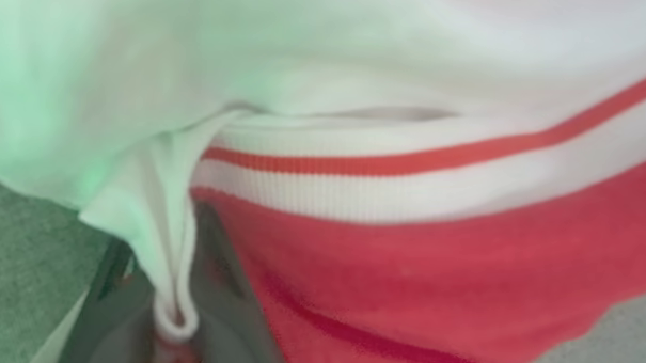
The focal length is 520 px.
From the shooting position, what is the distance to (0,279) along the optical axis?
0.248 feet

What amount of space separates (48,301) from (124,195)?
0.080ft

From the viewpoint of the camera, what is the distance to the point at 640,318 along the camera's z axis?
0.580 ft

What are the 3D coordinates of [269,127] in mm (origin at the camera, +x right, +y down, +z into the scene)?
(-9, -9, 91)

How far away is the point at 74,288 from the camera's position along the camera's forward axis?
8.3 cm

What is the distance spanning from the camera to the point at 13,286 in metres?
0.077

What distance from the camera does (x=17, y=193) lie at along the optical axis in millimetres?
73

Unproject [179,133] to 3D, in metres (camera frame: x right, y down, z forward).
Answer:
(-0.023, -0.008, 0.083)

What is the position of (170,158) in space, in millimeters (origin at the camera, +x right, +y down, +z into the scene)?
(-25, -4, 83)

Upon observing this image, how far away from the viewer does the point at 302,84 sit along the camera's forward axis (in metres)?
0.089

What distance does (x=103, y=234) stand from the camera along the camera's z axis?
0.083m

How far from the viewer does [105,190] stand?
0.077m

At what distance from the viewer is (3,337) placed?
7.9 centimetres
